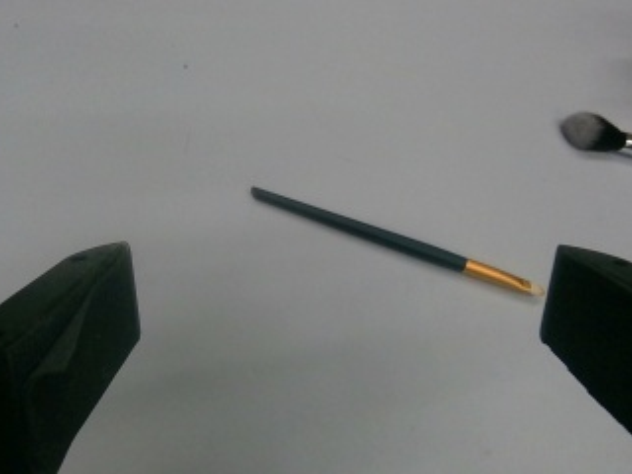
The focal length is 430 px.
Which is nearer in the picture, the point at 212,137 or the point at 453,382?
the point at 453,382

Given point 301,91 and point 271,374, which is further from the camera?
point 301,91

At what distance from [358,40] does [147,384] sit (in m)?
0.245

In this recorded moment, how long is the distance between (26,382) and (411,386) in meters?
0.152

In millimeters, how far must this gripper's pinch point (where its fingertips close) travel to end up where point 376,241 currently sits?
99

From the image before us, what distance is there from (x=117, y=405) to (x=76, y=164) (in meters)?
0.108

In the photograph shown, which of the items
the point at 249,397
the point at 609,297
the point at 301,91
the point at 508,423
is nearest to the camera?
the point at 609,297

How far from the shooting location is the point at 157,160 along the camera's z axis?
0.201 metres

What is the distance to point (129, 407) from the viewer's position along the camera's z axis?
14.9 cm

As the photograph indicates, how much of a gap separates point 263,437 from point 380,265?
3.60 inches

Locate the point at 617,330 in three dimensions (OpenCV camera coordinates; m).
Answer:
(0.054, 0.017, 0.079)

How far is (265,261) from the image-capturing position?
0.624ft

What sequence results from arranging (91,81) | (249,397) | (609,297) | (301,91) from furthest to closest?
(301,91) > (91,81) > (249,397) > (609,297)

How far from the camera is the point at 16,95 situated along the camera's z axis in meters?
0.199

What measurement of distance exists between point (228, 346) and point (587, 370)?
0.121 meters

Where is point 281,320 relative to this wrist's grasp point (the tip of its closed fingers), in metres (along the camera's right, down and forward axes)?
(-0.020, 0.027, 0.065)

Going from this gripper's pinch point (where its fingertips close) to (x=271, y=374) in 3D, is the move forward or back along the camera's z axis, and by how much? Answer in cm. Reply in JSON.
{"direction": "forward", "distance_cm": 5.3}

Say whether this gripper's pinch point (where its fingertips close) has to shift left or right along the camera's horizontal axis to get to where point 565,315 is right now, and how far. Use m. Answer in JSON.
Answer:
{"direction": "right", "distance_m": 0.047}

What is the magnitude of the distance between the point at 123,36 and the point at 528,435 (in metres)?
0.283

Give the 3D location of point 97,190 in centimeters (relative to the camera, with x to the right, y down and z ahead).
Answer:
(-9.7, -2.1, 18.6)

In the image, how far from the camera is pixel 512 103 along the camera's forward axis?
0.960 feet

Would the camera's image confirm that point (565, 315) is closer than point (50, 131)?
Yes

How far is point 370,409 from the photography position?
0.558 feet

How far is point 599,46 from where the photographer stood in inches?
14.23

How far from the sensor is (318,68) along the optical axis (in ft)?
0.865

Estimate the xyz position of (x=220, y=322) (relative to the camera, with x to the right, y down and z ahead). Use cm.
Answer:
(-3.9, 3.5, 17.2)

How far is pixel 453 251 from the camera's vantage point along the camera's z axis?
219 millimetres
